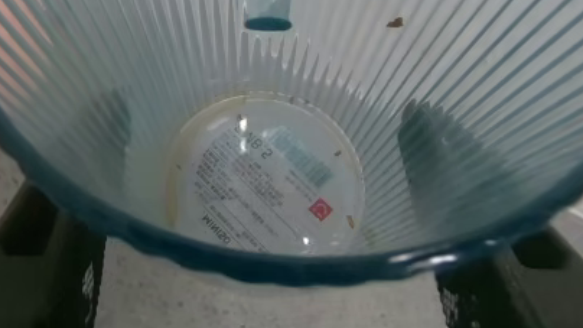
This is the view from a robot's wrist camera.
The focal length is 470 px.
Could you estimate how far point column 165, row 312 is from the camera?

0.258 metres.

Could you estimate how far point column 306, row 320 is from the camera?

0.321 metres.

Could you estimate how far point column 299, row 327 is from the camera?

0.315 metres.

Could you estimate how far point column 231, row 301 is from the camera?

0.289 metres.

